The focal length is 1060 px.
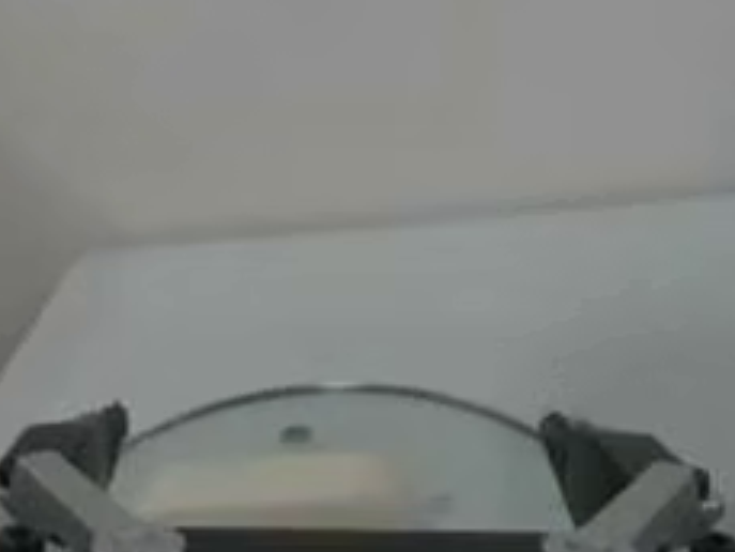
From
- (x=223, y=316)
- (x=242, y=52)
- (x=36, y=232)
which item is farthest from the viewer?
(x=36, y=232)

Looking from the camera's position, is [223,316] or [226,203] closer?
[223,316]

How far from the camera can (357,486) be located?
384 mm

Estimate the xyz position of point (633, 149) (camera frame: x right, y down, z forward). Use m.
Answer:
(0.163, -0.079, 0.660)

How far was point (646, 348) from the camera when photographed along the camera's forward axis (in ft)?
1.751

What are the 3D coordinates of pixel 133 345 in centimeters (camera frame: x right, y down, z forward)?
(-13.3, 3.9, 59.8)

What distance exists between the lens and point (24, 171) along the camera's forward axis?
27.88 inches

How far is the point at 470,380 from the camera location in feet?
1.739

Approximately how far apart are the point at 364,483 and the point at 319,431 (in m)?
0.123

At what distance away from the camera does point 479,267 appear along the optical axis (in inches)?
24.48

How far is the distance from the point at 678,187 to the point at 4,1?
1.451 feet

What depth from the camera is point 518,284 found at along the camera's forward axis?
1.976 feet

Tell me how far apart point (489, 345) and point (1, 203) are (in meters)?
0.369

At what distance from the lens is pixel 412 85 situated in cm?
65.5

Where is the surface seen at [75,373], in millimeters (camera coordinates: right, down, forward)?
(-161, 53, 579)

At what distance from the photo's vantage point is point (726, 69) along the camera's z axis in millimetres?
635

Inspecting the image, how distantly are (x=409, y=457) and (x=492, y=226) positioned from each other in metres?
0.219

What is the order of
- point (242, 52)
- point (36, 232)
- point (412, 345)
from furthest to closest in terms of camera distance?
point (36, 232) → point (242, 52) → point (412, 345)

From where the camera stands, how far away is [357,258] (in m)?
0.654

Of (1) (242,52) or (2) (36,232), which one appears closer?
(1) (242,52)

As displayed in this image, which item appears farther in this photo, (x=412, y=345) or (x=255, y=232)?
(x=255, y=232)

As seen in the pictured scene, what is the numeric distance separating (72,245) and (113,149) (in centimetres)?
8.0
